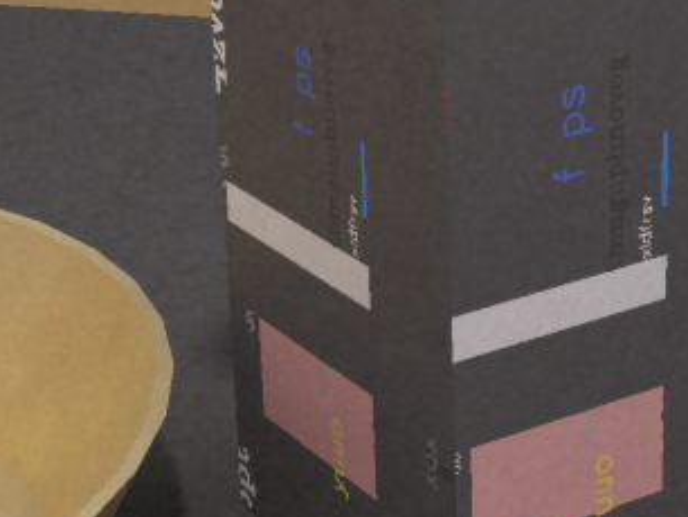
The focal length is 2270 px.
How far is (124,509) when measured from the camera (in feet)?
1.549

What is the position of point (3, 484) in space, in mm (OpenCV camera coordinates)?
(-71, 47, 475)

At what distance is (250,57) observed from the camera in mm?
422

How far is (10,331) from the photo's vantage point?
19.45 inches

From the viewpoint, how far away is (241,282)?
448 mm

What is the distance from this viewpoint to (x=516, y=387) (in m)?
0.393

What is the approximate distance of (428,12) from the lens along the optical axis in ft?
1.194

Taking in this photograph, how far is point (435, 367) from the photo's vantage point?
0.389 meters

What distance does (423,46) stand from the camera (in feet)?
1.206

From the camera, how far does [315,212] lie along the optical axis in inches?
16.29
